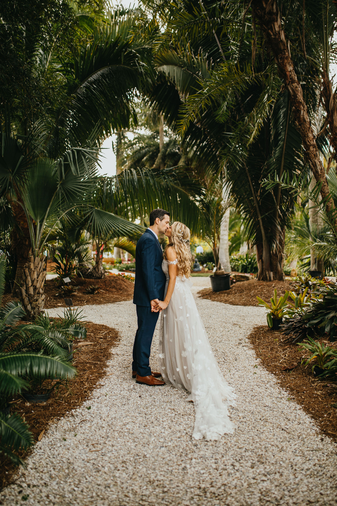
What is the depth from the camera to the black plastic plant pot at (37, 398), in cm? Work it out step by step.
Opposite edges: (22, 396), (49, 396)
True size parallel to the image plane: about 24.1 cm
Size in the image = 49 - 22 = 27 px
Focal length: about 300 px
Depth = focal length * true size / size in the image = 300 * 24.1 / 27 = 267.8 cm
